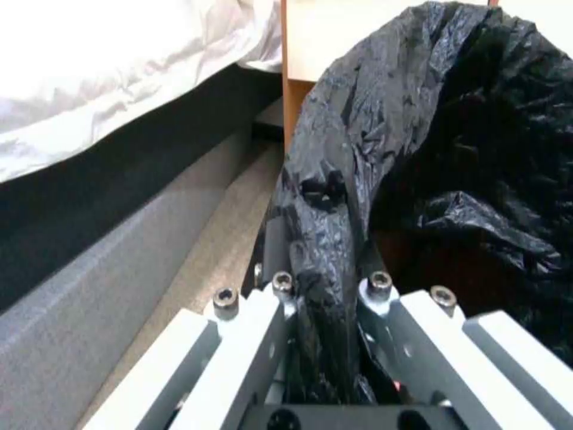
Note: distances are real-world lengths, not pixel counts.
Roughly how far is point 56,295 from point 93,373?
0.413ft

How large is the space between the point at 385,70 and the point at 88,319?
0.47 metres

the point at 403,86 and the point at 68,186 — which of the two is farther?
the point at 68,186

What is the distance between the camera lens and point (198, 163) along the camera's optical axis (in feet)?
2.25

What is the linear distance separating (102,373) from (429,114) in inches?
21.14

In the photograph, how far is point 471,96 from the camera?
167 millimetres

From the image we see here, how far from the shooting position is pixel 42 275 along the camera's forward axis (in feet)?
1.19

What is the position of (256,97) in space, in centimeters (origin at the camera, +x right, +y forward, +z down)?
(-7.7, 77.2, -23.3)

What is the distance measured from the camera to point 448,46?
15.2 cm

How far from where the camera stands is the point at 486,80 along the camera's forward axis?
0.536 feet

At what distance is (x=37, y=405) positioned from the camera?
37.1 cm

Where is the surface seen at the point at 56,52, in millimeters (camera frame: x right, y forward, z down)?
(-239, 302, -127)

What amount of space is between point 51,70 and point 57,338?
0.26 metres

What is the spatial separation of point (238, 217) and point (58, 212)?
491mm

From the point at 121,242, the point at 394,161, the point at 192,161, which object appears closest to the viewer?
the point at 394,161

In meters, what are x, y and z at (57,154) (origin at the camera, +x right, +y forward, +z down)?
(-0.260, 0.330, -0.051)

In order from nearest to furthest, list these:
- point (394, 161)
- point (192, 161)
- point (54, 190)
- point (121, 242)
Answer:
point (394, 161)
point (54, 190)
point (121, 242)
point (192, 161)

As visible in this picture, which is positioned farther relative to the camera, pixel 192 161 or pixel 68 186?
pixel 192 161

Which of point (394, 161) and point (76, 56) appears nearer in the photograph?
point (394, 161)

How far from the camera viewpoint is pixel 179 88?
46.7 centimetres

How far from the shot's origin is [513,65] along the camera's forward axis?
0.16 meters

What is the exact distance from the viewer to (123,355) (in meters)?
0.51

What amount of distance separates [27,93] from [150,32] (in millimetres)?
158
